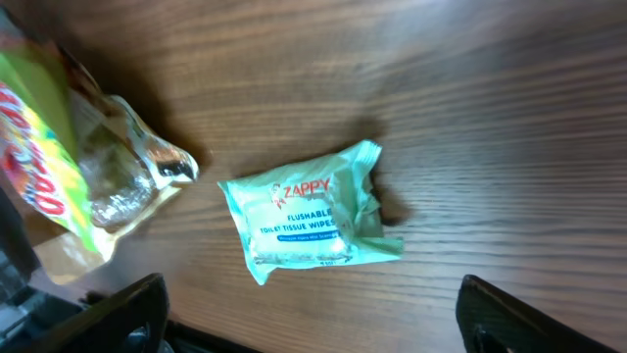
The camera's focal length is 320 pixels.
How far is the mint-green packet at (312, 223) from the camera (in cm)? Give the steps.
True size ≈ 6.2 cm
Edges: (298, 162), (323, 266)
Size in the image = √((323 - 298)² + (266 - 162)²) = 107 px
Distance from the camera = focal length × true size / size in the image = 320 × 6.2 / 107 = 18.5 cm
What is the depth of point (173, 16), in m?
0.201
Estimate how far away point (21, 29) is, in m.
0.217
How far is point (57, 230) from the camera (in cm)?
29.3
